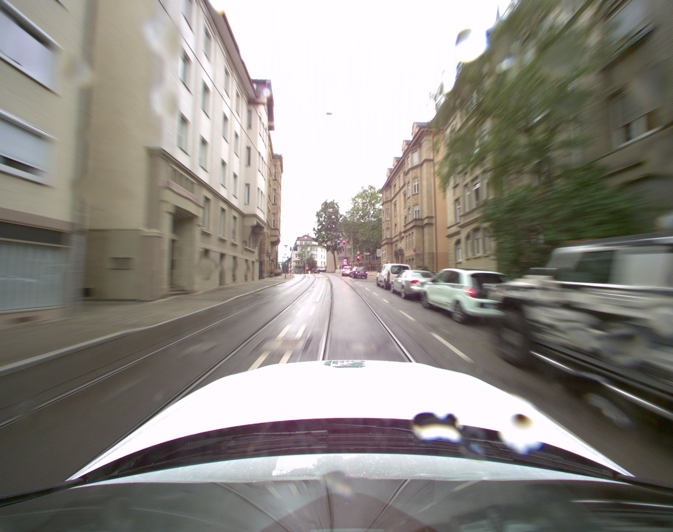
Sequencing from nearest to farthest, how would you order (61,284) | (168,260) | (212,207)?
1. (61,284)
2. (168,260)
3. (212,207)

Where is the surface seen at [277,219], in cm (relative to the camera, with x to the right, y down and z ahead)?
(-905, -635, 3570)

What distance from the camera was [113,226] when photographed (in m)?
11.0

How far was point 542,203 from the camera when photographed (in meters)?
8.73

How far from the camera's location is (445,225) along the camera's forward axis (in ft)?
94.0

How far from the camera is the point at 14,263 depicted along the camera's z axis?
20.6 feet

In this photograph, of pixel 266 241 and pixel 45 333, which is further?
pixel 266 241

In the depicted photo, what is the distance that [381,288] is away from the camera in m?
17.4

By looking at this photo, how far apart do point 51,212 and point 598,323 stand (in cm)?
1183

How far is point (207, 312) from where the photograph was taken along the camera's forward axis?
8454 millimetres

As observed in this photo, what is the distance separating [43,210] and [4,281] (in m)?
1.98

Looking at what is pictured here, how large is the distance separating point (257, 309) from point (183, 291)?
7000mm

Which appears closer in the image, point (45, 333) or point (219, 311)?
point (45, 333)

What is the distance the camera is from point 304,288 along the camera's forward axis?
16.7m

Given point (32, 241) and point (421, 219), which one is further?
point (421, 219)

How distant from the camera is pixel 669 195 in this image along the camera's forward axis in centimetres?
821

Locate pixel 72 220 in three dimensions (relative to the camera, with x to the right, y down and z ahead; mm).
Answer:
(-8017, -1295, 7520)

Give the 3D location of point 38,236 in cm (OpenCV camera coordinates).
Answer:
(-805, -73, 669)

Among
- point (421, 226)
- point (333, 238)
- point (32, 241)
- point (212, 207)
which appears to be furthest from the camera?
point (333, 238)

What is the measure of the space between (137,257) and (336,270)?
216 ft

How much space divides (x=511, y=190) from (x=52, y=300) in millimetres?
13901

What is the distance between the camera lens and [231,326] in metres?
6.33

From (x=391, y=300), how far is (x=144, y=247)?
10.8m
